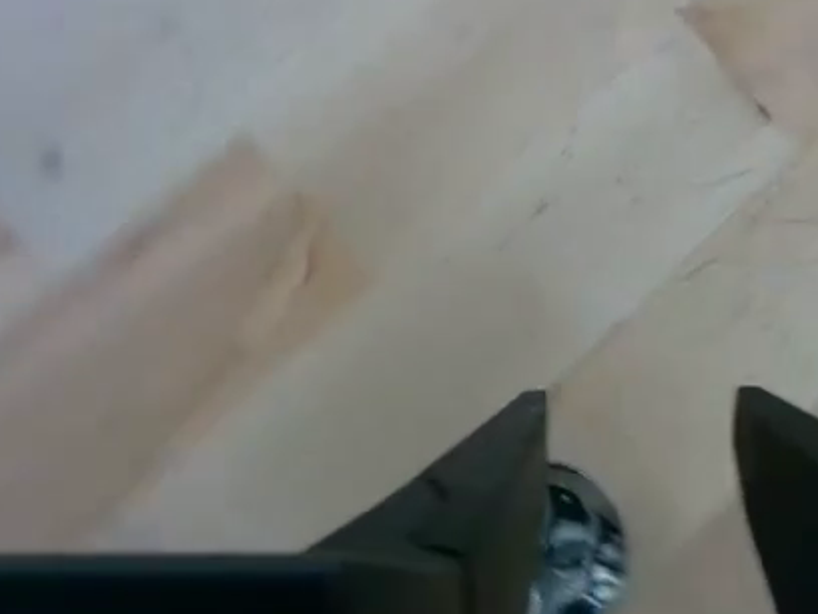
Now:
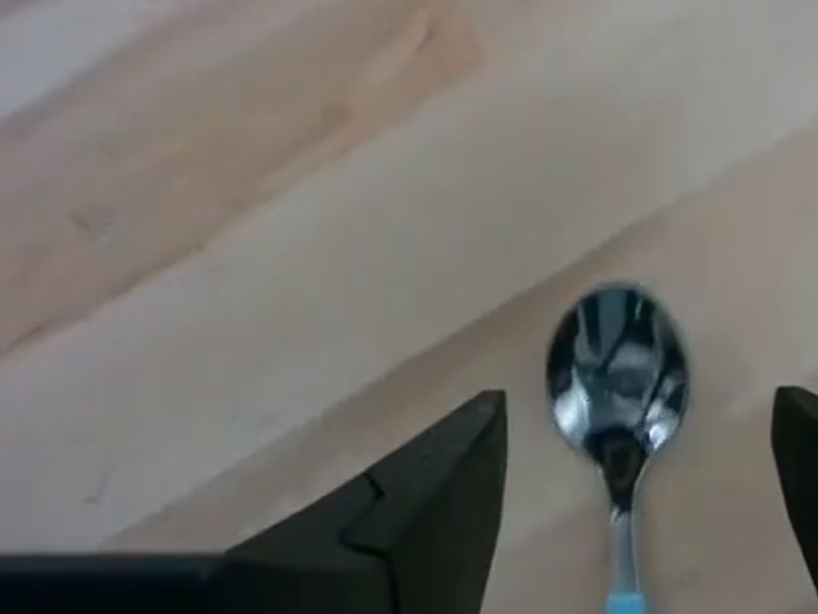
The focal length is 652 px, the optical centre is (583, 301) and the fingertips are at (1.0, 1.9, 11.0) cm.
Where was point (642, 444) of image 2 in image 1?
[595, 604]
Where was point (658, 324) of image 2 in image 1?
[587, 499]
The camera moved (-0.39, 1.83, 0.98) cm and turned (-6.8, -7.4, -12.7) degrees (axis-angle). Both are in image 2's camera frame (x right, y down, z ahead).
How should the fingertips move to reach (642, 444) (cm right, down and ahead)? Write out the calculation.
Same point in image 1: (595, 604)
Lens distortion: small
Without the rotation = (595, 604) rotated by (6.8, 7.4, 12.7) degrees = (621, 521)
Shift in y = 521 - 444 = 77 px
Pixels from centre = 521 - 301 = 220 px
Depth = (focal length × move down - pixels from centre × move ahead) / shift = (652 × 1.83 - 220 × 0.98) / 77 = (1193.16 - 215.6) / 77 = 977.56 / 77 = 12.7 cm
Right of the camera = (x - centre x) × depth / focal length = (642 - 583) × 12.7 / 652 = 1.1 cm
Down from the camera = (y - centre y) × depth / focal length = (444 - 301) × 12.7 / 652 = 2.8 cm
Offset = (right, down, depth) - fingertips = (1.1, 2.8, 12.7) - (1.0, 1.9, 11.0) = (0.1, 0.9, 1.7) cm
If I closed now, would that point be between the fingertips? maybe
